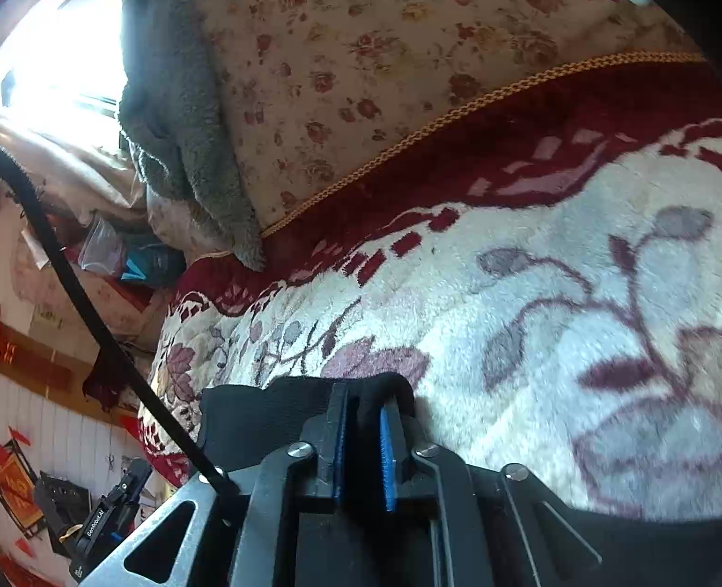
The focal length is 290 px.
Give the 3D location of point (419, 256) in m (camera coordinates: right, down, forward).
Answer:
(0.037, -0.024, 0.181)

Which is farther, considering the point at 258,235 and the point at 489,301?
the point at 258,235

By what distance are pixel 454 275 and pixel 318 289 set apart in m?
0.16

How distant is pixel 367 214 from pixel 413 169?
69 millimetres

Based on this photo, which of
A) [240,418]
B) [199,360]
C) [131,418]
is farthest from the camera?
[131,418]

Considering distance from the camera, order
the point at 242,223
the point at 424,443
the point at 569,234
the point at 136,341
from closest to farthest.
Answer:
the point at 424,443, the point at 569,234, the point at 242,223, the point at 136,341

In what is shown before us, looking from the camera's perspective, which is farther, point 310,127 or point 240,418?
point 310,127

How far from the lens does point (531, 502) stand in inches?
1.96

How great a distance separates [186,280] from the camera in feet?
2.03

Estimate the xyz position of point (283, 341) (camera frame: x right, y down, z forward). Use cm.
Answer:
(-7.4, 4.6, 26.7)

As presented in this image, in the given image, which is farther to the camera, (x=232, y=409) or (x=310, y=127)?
(x=310, y=127)

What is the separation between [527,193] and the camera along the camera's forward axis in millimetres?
138

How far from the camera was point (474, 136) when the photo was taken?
19.6 cm

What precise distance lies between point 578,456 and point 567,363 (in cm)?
3.3

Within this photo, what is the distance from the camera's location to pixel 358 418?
10.5cm

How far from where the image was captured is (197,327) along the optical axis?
1.714 feet

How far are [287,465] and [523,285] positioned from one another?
0.11m

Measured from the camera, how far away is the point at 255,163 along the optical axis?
0.36 m

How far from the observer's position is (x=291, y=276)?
0.39 m

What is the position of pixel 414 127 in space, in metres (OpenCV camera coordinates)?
(0.048, -0.152, 0.228)

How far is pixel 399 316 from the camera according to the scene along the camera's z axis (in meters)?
0.17

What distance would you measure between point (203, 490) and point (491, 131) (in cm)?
26.5

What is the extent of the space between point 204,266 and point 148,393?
621 mm
